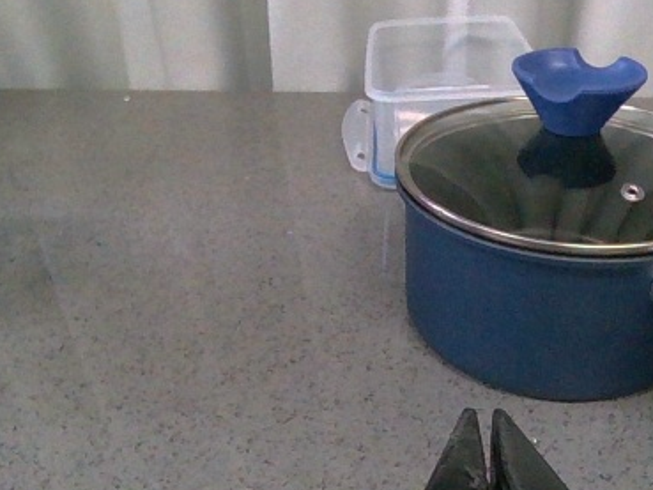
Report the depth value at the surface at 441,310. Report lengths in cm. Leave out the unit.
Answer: 32.6
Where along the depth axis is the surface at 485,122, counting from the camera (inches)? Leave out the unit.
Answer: 14.7
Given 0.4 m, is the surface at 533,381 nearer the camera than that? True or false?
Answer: True
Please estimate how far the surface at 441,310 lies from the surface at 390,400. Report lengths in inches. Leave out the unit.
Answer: 1.9
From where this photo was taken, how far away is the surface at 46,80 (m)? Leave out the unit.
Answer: 0.759
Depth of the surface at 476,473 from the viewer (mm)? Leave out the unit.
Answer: 81
